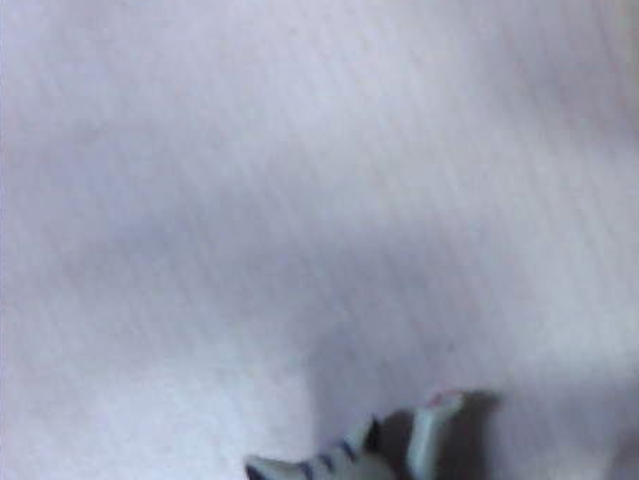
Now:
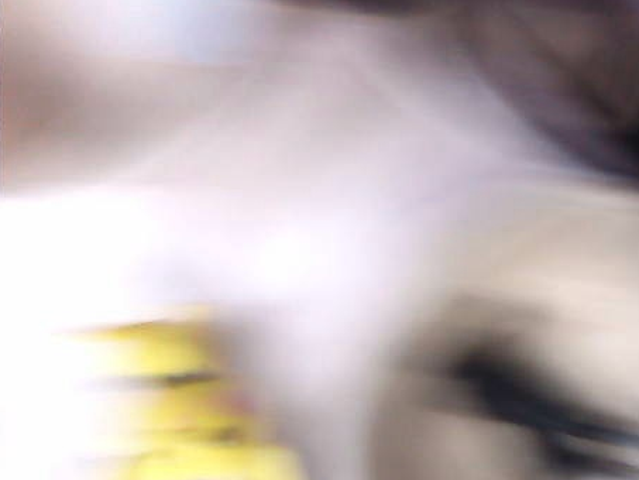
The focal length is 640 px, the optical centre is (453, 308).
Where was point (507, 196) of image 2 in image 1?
out of view
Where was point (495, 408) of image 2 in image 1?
out of view
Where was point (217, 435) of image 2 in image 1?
out of view
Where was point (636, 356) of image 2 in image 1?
out of view
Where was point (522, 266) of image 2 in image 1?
out of view
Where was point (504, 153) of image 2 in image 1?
out of view
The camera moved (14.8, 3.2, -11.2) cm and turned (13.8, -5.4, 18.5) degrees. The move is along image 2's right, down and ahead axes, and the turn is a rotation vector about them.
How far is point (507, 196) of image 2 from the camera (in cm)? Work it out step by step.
Same point in image 1: out of view, so can't triangulate
Estimated depth ≈ 19.5 cm
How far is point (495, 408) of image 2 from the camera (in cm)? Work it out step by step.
Same point in image 1: out of view, so can't triangulate
Estimated depth ≈ 19.6 cm
